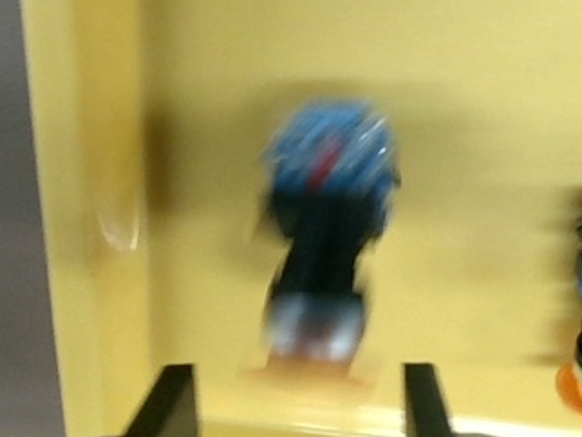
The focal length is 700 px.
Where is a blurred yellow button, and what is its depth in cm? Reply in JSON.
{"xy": [322, 230], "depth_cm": 21.0}
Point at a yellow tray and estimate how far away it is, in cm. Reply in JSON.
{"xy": [87, 71], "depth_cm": 20.9}
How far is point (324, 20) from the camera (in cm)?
21.7
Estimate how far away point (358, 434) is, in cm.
29.1
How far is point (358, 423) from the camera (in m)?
0.289
